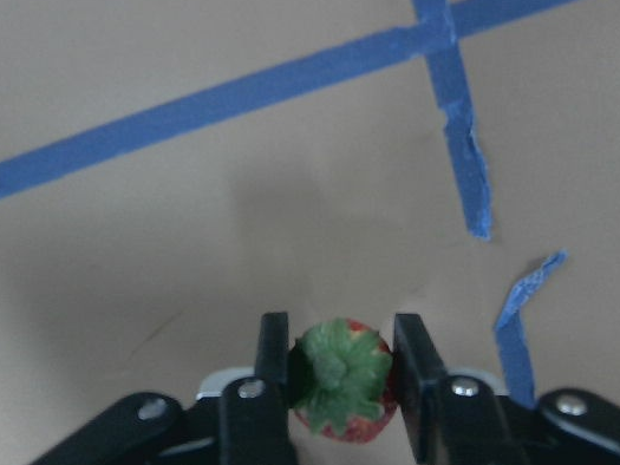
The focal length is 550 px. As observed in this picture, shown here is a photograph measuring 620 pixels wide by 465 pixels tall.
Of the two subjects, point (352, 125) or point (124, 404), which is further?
point (352, 125)

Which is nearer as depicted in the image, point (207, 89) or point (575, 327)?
point (207, 89)

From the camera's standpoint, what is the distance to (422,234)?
17.2 cm

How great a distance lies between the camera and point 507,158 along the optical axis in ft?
0.54

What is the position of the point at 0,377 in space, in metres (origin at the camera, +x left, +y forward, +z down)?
(0.104, 0.185, 0.049)

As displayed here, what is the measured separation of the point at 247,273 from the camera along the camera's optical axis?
175mm

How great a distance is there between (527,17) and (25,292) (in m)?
0.17

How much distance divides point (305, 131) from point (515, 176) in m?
0.07

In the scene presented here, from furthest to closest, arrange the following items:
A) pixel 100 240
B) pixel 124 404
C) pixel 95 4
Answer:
pixel 100 240, pixel 95 4, pixel 124 404

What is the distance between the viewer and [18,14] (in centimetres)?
14.9

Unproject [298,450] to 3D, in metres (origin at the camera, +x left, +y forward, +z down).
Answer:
(0.004, 0.196, 0.076)

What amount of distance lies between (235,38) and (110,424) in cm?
10.4

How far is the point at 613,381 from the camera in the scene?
191mm

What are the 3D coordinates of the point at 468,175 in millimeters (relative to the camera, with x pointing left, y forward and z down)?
(-48, 166, -17)

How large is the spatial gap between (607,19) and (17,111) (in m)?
0.17

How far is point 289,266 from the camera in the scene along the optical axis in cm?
17.4

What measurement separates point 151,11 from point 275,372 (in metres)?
0.10

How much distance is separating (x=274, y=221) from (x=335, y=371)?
5.1 centimetres

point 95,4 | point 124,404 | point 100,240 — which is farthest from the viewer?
point 100,240

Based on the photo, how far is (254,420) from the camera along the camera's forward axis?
102mm

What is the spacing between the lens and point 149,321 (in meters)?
0.18

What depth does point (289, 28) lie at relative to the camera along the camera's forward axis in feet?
0.50

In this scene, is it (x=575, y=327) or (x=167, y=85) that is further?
(x=575, y=327)
